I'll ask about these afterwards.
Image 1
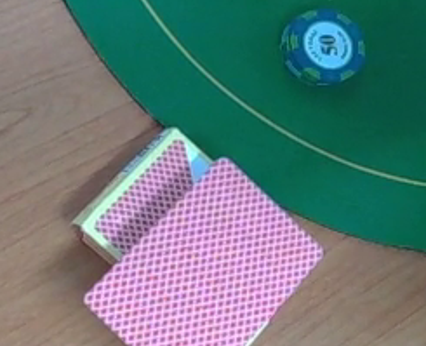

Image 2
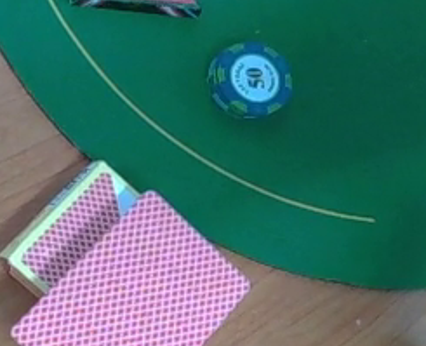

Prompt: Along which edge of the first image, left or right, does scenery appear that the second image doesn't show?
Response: Left

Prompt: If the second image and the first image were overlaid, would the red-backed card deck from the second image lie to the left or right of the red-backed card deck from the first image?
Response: Left

